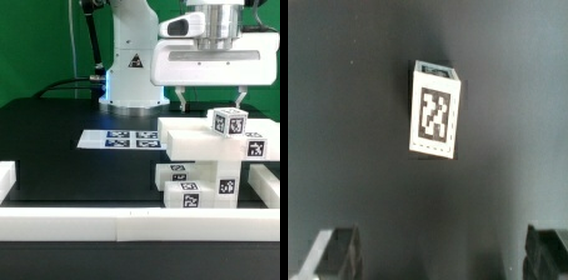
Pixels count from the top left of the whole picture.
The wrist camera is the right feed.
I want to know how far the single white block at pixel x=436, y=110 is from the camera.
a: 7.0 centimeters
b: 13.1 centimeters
b: 13.1 centimeters
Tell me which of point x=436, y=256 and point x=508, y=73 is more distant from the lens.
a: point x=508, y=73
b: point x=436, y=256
b: point x=436, y=256
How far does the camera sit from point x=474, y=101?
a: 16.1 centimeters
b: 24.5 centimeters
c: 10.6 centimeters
a: 16.1 centimeters
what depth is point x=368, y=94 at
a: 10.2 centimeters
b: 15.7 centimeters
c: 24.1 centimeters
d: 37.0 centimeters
b: 15.7 centimeters
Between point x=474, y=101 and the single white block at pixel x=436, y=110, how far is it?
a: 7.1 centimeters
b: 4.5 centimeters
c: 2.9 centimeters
b: 4.5 centimeters
